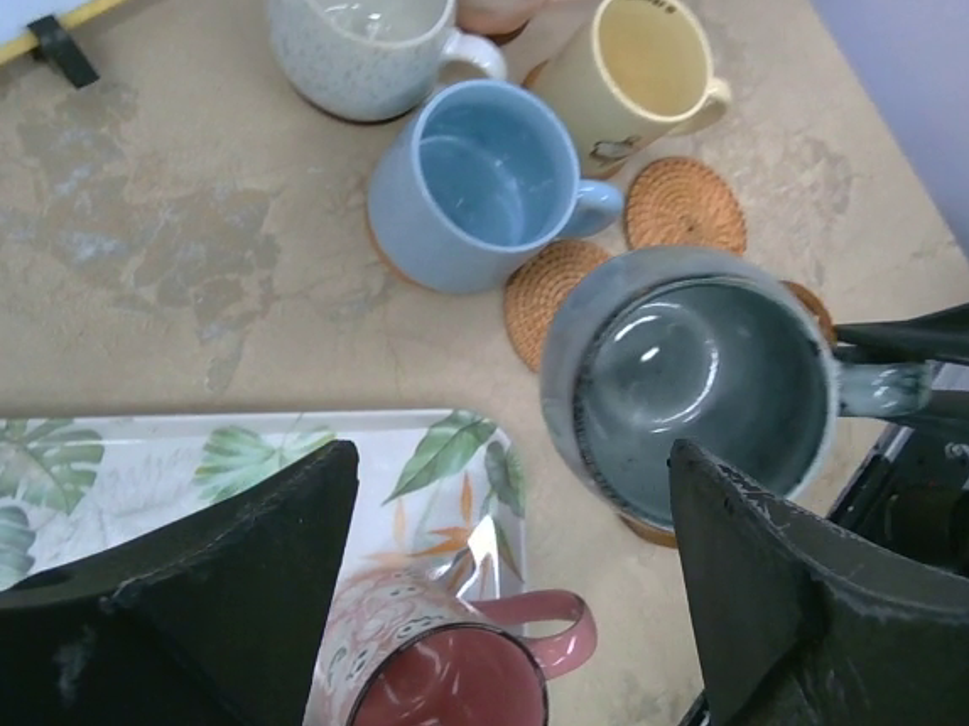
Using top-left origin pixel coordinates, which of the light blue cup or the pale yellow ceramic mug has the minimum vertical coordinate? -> the pale yellow ceramic mug
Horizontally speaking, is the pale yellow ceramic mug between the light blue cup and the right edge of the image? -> yes
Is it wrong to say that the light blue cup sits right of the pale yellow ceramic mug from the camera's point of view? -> yes
